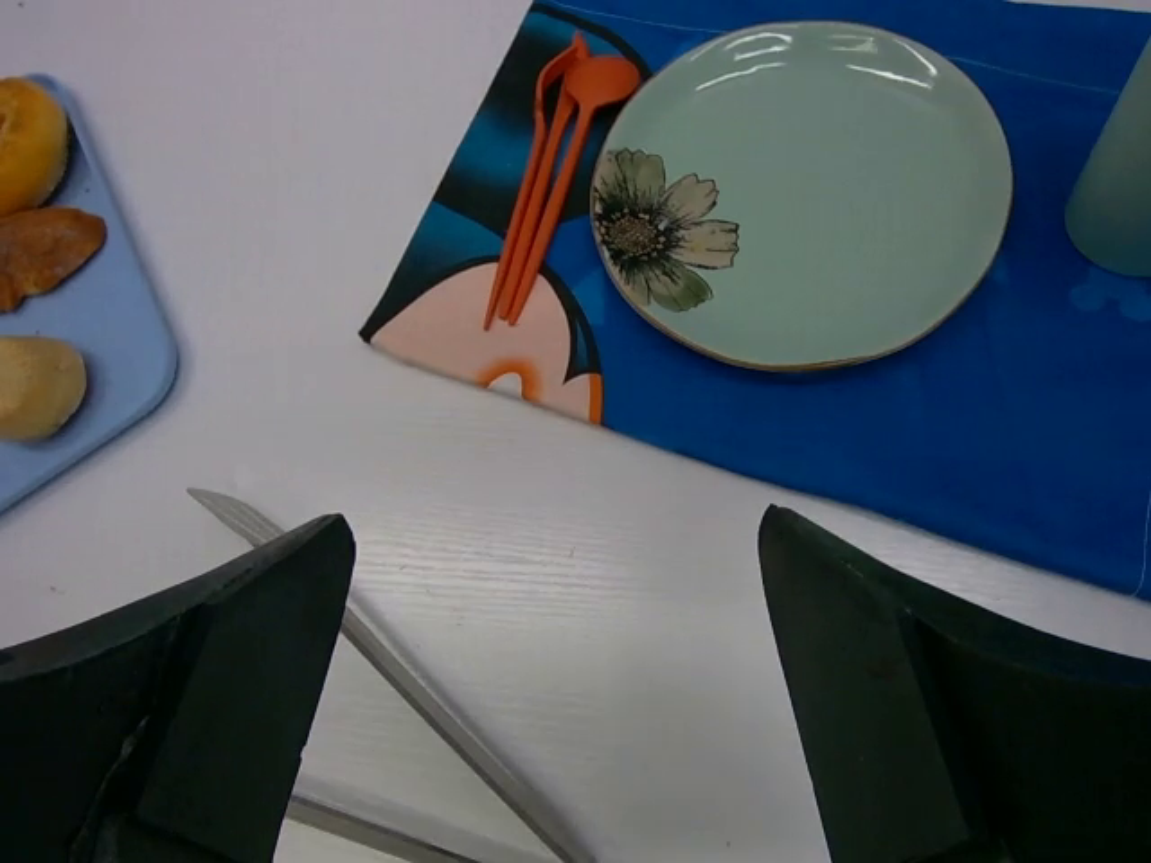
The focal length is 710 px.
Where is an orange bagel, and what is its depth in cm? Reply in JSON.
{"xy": [33, 121], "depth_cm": 45.0}
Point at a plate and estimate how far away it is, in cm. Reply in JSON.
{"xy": [801, 187], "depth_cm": 35.9}
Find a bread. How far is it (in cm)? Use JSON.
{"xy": [42, 369], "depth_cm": 39.2}
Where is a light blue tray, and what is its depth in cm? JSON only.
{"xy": [105, 310], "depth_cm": 43.6}
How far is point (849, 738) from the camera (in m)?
0.103
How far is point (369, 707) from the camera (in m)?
0.331
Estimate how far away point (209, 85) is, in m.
0.479
